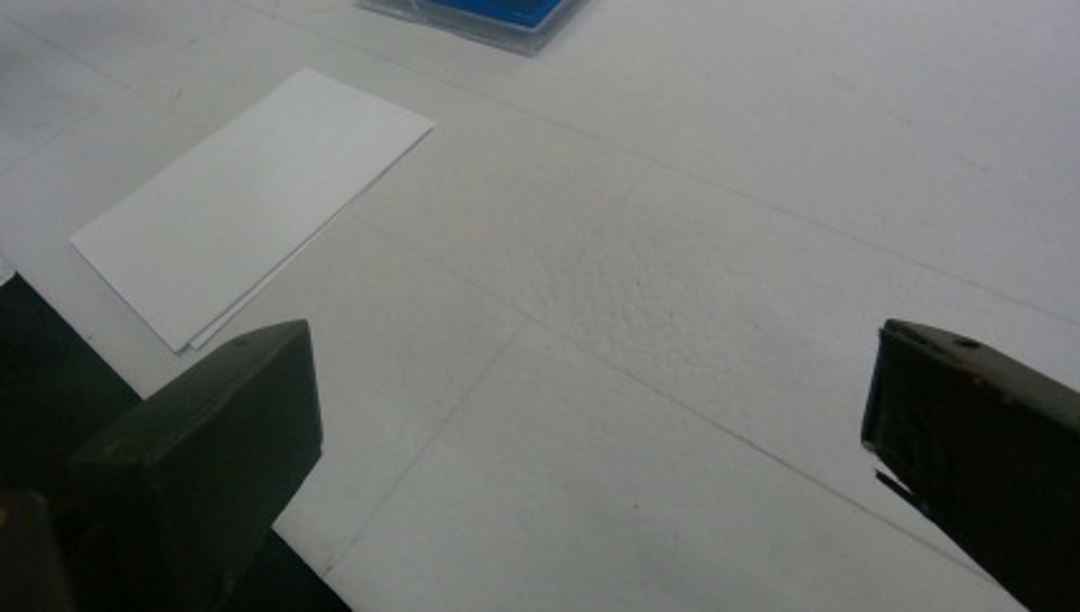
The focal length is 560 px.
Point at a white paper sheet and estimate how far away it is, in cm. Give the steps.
Location: (189, 246)
Endpoints: (128, 299), (350, 90)
Apparent size = √((350 - 128)² + (299 - 90)²) = 305 px
Physical size ≈ 14.8 cm
Distance from the camera = focal length · physical size / apparent size = 560 · 14.8 / 305 = 27.2 cm
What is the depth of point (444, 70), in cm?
29.5
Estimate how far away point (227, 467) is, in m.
0.07
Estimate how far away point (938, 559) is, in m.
0.15
